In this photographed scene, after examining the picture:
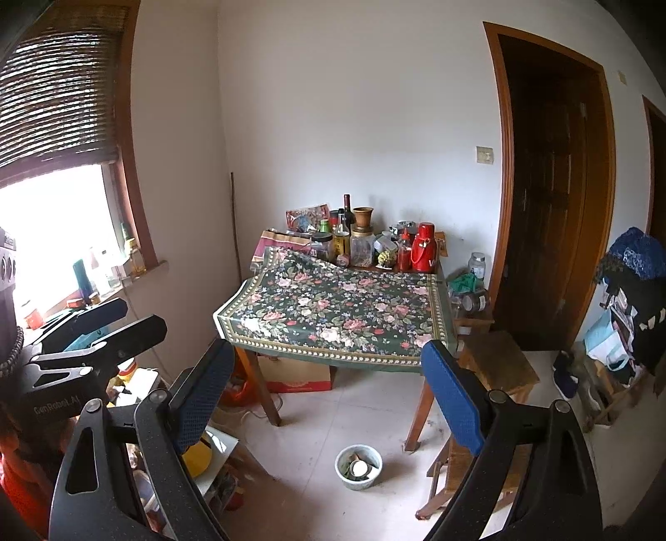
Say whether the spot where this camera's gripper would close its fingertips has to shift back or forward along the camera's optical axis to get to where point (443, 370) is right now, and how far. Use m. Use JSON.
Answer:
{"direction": "back", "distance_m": 0.034}

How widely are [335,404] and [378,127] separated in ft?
4.677

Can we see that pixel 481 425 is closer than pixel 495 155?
Yes

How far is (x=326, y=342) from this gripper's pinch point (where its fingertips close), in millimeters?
597

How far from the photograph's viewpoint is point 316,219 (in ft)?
4.420

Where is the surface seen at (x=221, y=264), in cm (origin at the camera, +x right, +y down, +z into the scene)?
(-61.5, -6.5, 142.8)

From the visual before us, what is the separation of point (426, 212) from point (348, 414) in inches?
43.43

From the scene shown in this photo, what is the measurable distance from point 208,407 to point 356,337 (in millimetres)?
610

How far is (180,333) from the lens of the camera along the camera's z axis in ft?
3.689

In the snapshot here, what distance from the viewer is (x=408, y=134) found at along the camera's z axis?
1.042m

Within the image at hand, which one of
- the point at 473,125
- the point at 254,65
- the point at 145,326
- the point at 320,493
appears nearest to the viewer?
the point at 145,326

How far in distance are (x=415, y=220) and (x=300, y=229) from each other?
23.85 inches

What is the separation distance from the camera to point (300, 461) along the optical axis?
37.14 inches

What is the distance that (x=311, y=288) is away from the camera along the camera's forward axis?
0.938 m

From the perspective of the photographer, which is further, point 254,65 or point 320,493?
point 254,65

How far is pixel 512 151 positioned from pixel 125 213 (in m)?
1.800

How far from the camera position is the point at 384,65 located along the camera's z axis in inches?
35.65

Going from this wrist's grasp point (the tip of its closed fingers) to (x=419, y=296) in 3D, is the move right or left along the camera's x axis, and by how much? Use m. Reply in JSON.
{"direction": "right", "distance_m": 0.315}

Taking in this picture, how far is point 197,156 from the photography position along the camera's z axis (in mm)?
1139

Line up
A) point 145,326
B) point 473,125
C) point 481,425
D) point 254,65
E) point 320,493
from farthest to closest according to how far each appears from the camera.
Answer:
point 254,65, point 473,125, point 320,493, point 145,326, point 481,425

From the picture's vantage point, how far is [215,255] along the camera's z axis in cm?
137.8

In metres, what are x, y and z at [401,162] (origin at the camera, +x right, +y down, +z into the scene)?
(0.371, -0.547, 1.118)

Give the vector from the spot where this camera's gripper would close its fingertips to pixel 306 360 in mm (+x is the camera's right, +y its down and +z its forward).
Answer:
(-59, 227, 637)

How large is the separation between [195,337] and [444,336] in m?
1.199

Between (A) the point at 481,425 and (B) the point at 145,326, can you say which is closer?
(A) the point at 481,425

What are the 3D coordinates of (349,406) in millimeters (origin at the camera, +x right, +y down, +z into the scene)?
(127, 691, 1226)

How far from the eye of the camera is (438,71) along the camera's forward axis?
2.753 ft
